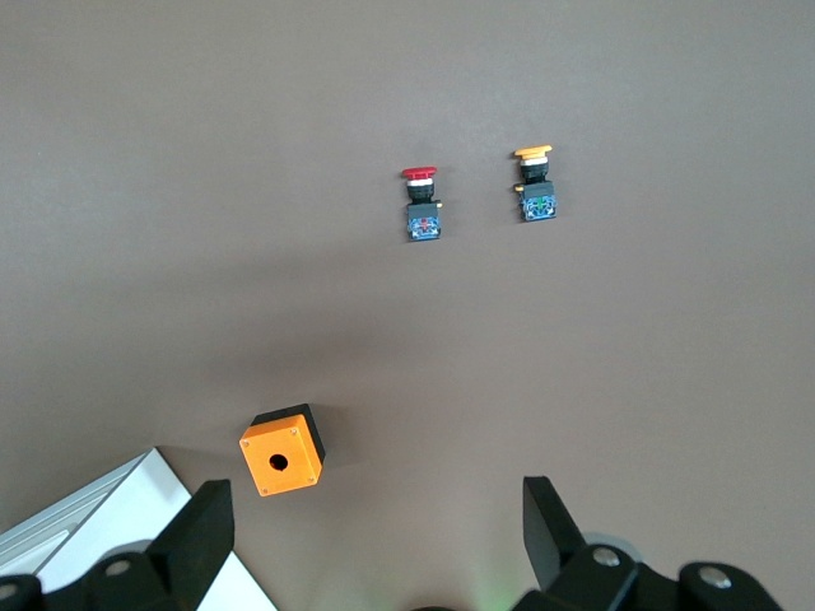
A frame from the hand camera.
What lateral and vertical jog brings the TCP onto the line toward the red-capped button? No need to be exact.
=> Right 2 cm and up 16 cm
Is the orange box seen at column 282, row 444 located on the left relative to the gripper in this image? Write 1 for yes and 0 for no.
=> 1
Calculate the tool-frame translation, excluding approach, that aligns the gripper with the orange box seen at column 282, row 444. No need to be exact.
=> Left 13 cm and down 14 cm
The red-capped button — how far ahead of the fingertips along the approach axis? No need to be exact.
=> Approximately 38 cm
